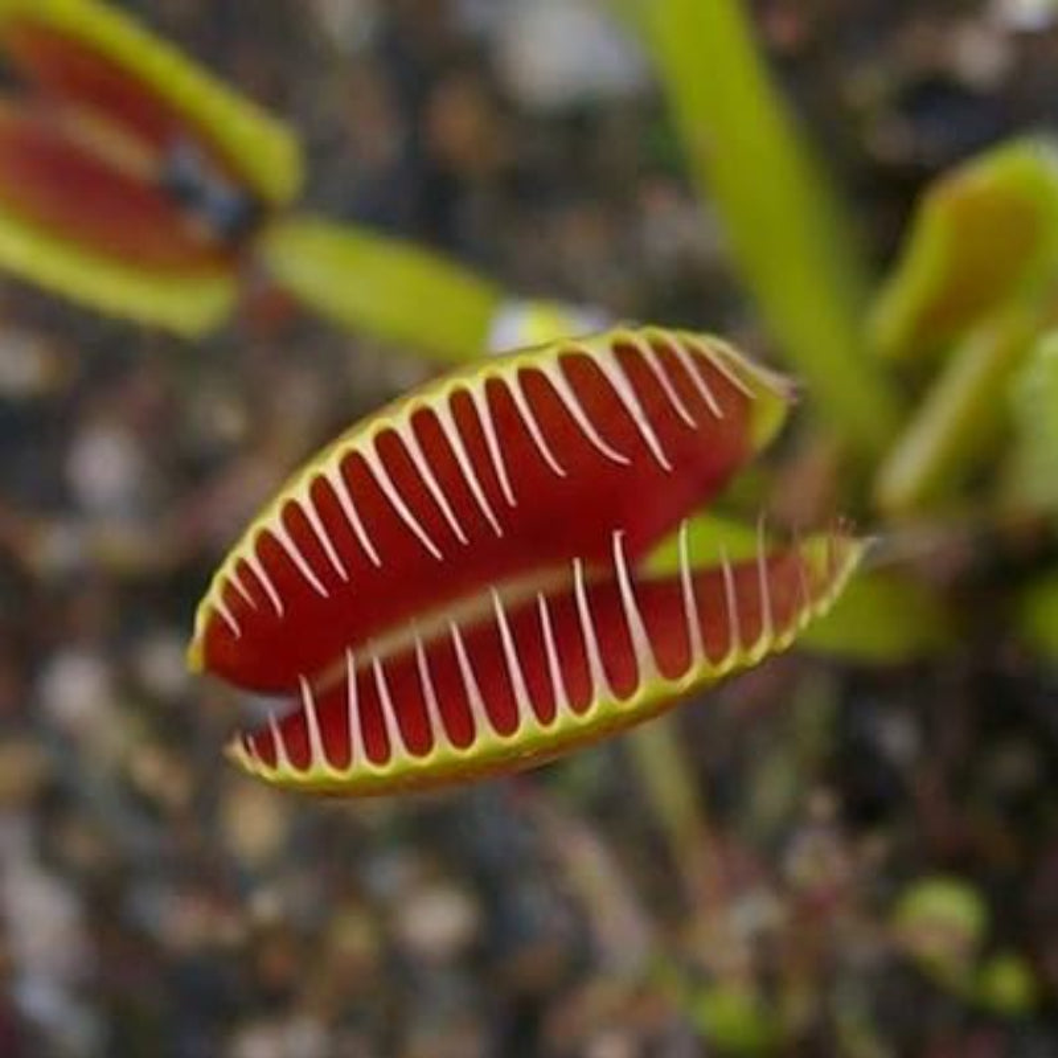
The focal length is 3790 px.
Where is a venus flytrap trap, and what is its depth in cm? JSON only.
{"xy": [507, 571], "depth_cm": 14.6}
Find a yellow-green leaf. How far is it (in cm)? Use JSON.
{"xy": [381, 286], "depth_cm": 20.0}
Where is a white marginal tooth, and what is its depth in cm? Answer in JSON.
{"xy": [634, 615], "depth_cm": 14.0}
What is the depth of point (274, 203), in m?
0.195
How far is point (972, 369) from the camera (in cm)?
19.3
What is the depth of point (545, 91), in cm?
23.6
